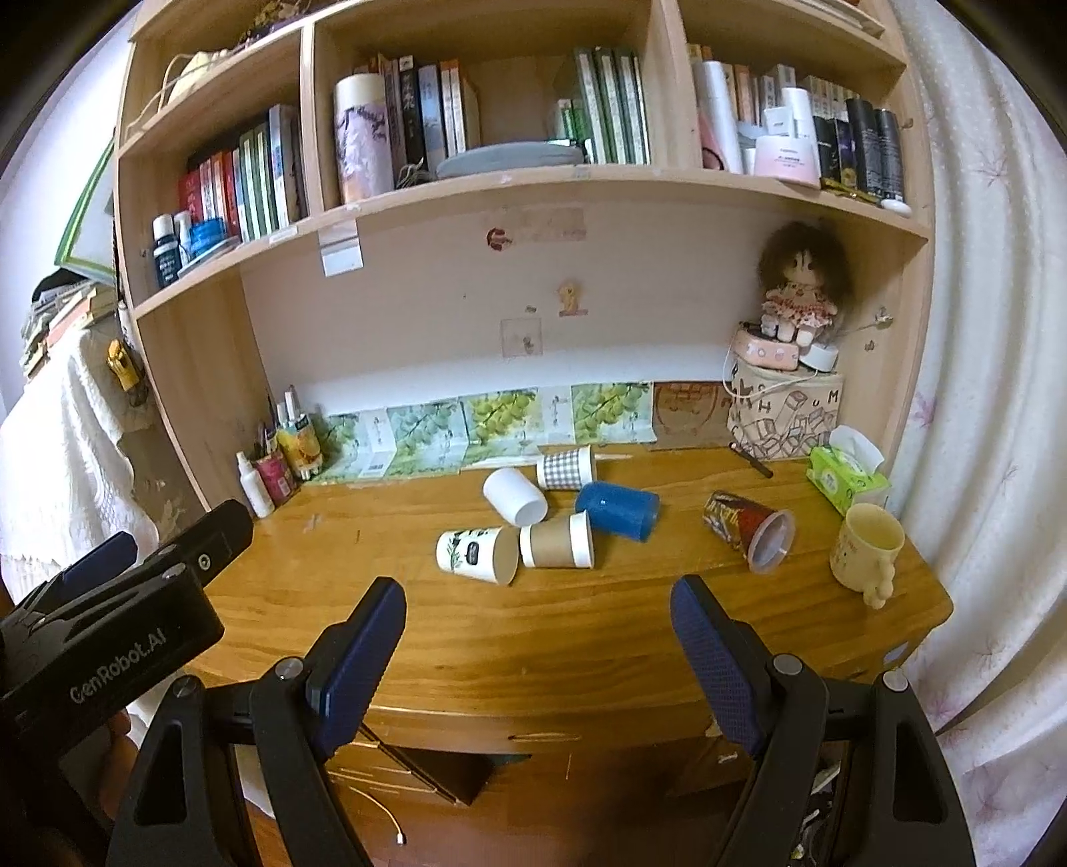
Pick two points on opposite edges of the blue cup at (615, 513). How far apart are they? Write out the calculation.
Actual size ≈ 6.5 cm
Edges: (611, 534), (622, 486)
Size in pixels = sqrt((622 - 611)^2 + (534 - 486)^2) = 49 px
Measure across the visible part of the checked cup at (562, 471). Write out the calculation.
Actual size ≈ 9.0 cm
Edges: (536, 477), (595, 465)
Size in pixels = sqrt((595 - 536)^2 + (477 - 465)^2) = 60 px
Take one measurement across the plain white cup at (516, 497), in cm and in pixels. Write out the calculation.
Actual size ≈ 6.5 cm
Edges: (499, 514), (532, 482)
Size in pixels = sqrt((532 - 499)^2 + (514 - 482)^2) = 46 px
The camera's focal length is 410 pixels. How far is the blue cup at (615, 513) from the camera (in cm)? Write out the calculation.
Distance = focal length * actual size / size in pixels = 410 * 6.5 / 49 = 54.4 cm
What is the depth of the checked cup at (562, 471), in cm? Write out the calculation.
Distance = focal length * actual size / size in pixels = 410 * 9.0 / 60 = 61.5 cm
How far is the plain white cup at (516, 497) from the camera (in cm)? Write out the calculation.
Distance = focal length * actual size / size in pixels = 410 * 6.5 / 46 = 57.9 cm
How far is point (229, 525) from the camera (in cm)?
11.3
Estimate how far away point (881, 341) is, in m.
0.462
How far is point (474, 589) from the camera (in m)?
0.491
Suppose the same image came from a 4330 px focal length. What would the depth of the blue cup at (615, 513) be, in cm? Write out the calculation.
Distance = focal length * actual size / size in pixels = 4330 * 6.5 / 49 = 574.4 cm
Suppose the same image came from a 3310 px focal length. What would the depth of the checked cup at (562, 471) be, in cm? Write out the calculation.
Distance = focal length * actual size / size in pixels = 3310 * 9.0 / 60 = 496.5 cm
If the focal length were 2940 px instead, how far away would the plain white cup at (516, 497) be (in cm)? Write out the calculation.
Distance = focal length * actual size / size in pixels = 2940 * 6.5 / 46 = 415.4 cm
